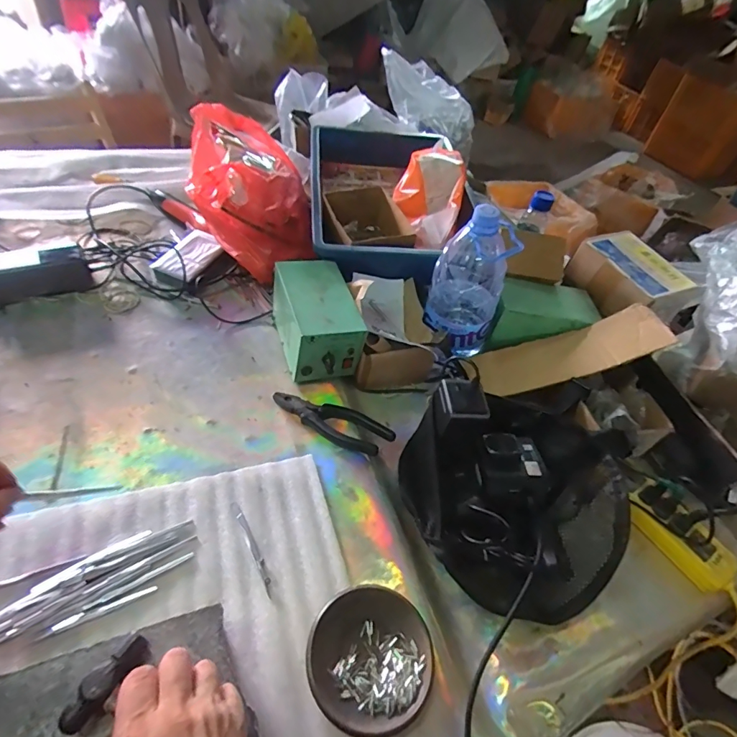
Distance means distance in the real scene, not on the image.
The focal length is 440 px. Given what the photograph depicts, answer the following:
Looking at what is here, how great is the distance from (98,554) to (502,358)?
56.1 centimetres

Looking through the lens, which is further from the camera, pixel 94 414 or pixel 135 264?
pixel 135 264

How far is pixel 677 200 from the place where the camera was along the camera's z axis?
7.036ft

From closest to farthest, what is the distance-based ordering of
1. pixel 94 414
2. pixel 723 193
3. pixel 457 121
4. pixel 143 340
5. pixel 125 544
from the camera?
pixel 125 544 → pixel 94 414 → pixel 143 340 → pixel 457 121 → pixel 723 193

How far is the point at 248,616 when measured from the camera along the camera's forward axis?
0.417m

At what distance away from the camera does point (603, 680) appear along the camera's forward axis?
45.2 centimetres

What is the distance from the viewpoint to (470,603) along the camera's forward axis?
1.531ft

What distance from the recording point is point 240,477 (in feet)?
1.674

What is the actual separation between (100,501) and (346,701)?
318 mm

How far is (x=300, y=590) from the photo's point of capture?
43.8 cm

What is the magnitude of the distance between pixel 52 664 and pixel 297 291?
17.91 inches

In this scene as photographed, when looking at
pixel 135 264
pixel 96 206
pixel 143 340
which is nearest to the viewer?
pixel 143 340

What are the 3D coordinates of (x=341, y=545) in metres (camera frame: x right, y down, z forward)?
(-0.030, 0.196, 0.484)

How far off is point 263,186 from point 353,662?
639 millimetres

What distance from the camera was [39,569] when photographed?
0.417 m

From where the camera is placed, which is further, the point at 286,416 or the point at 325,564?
the point at 286,416

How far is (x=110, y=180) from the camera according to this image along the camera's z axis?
0.918 meters

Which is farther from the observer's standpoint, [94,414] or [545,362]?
[545,362]

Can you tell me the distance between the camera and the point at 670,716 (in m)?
0.822

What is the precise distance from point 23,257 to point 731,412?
41.12 inches

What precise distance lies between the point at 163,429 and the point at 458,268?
1.403ft

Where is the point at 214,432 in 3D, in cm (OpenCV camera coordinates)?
(-19.4, 8.0, 55.2)

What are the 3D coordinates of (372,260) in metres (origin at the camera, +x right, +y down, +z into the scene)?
(0.006, -0.166, 0.674)
